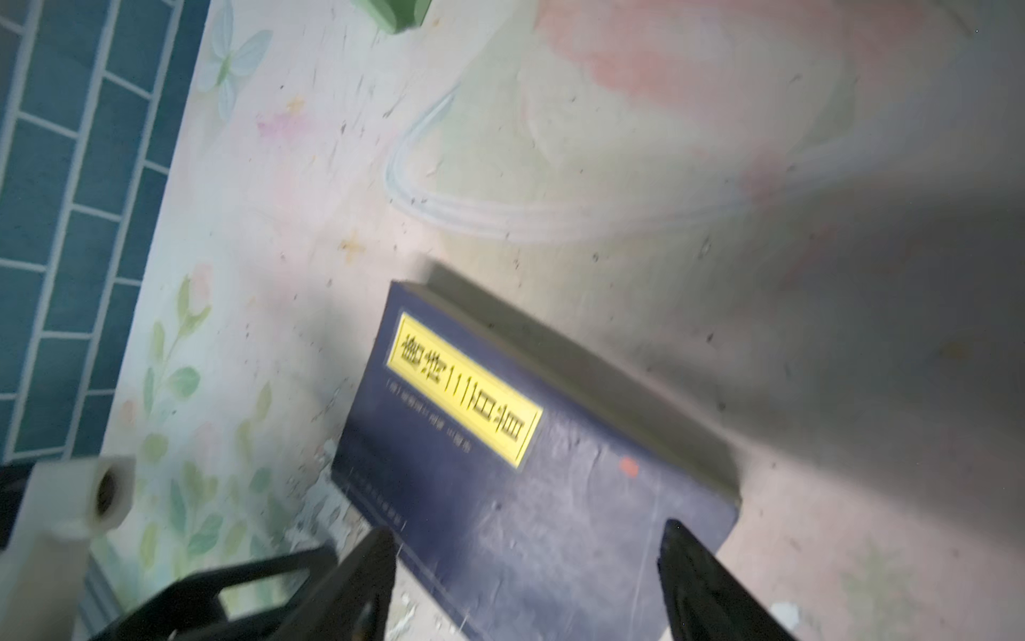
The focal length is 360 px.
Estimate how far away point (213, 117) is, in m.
0.34
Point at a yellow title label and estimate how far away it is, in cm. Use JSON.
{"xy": [489, 408], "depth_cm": 16.5}
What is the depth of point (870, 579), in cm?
12.6
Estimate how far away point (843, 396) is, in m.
0.13
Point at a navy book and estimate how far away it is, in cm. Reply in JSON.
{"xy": [525, 503], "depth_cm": 15.7}
